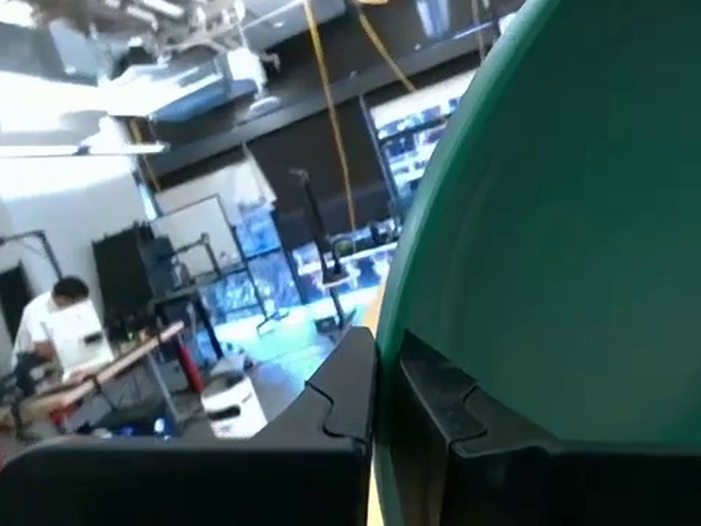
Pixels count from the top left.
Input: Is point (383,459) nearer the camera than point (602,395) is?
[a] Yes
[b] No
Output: [a] Yes
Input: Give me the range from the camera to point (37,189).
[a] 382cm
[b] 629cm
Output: [a] 382cm
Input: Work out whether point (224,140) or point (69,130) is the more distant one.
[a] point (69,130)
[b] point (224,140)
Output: [b] point (224,140)
